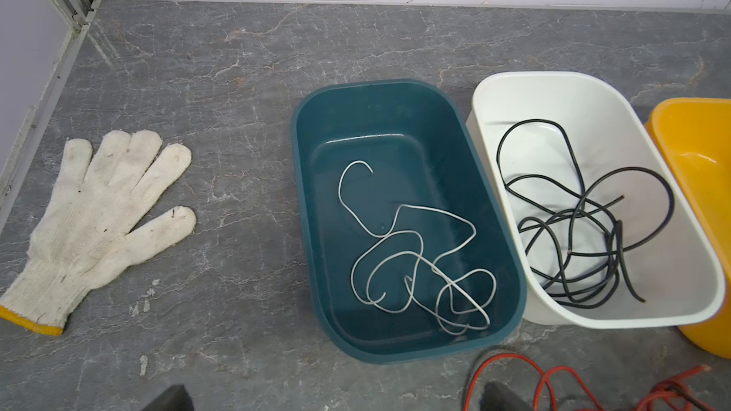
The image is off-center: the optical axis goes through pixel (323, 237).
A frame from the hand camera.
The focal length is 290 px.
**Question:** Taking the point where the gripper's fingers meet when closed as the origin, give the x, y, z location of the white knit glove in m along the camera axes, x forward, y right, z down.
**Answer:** [0.186, -0.233, -0.042]

